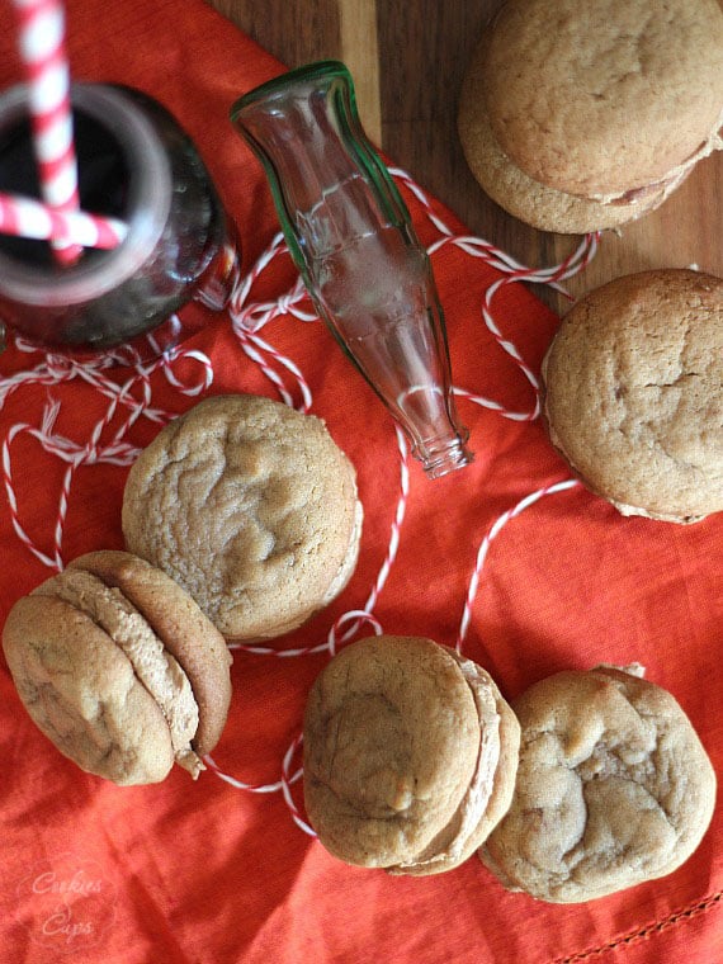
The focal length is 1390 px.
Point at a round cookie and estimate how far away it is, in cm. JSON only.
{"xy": [247, 514], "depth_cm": 45.1}
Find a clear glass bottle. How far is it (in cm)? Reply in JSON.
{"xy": [357, 251], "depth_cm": 42.8}
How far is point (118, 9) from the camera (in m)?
0.481
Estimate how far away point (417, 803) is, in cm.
42.2
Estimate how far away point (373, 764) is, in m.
0.438
